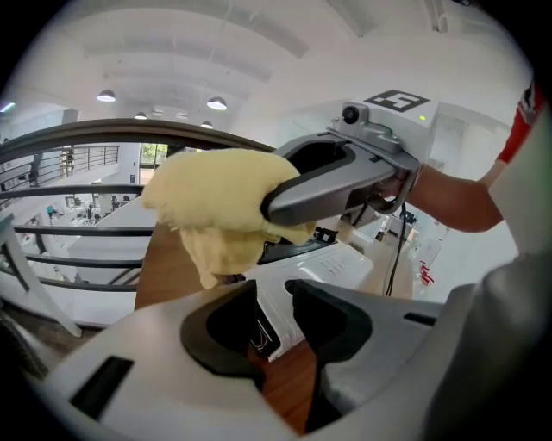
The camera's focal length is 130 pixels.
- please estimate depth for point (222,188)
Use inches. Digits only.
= 3
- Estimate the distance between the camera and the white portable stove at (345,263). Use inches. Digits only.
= 8
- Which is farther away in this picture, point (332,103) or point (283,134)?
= point (283,134)
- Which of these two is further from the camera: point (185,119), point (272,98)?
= point (185,119)
